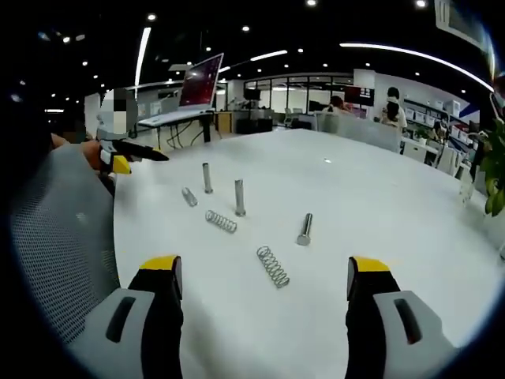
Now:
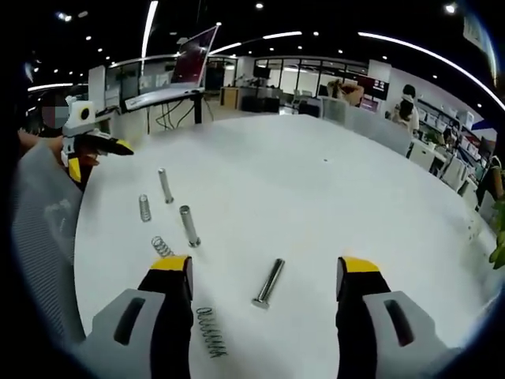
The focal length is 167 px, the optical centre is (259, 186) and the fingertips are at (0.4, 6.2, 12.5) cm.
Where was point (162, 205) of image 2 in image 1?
[203, 195]
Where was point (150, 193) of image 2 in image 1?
[189, 187]
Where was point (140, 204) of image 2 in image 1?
[185, 195]
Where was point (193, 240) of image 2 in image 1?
[240, 211]
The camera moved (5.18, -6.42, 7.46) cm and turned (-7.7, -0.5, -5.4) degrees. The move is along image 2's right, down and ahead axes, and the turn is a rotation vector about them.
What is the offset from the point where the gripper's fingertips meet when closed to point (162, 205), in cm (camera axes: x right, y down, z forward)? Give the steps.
In image 1: (203, 195)
Lens distortion: too large to triangulate
Depth ≈ 23.3 cm
Right of the camera ≈ -15.4 cm
Down from the camera ≈ 3.1 cm
From the fingertips = (right, down, depth) - fingertips = (-15.4, 3.1, 23.3) - (0.4, 6.2, 12.5) = (-15.8, -3.1, 10.8) cm
Is that point where the fingertips would close? no
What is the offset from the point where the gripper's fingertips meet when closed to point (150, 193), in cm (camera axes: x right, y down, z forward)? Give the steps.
In image 1: (189, 187)
Lens distortion: too large to triangulate
Depth ≈ 25.5 cm
Right of the camera ≈ -19.6 cm
Down from the camera ≈ 1.2 cm
From the fingertips = (right, down, depth) - fingertips = (-19.6, 1.2, 25.5) - (0.4, 6.2, 12.5) = (-20.0, -5.0, 13.0) cm
Is that point where the fingertips would close? no
